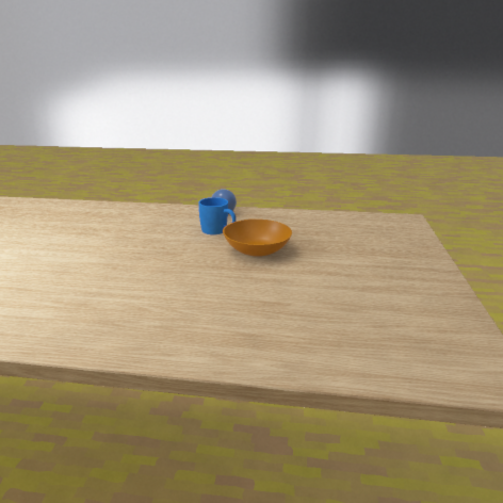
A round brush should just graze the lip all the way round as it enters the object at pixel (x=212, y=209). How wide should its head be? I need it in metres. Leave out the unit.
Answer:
0.066
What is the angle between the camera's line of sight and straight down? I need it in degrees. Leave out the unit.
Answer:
66
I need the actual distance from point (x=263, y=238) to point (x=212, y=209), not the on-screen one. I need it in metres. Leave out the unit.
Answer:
0.140
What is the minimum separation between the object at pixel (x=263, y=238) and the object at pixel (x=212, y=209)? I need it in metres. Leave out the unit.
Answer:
0.011
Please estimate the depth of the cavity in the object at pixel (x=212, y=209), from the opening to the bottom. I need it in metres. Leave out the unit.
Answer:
0.070
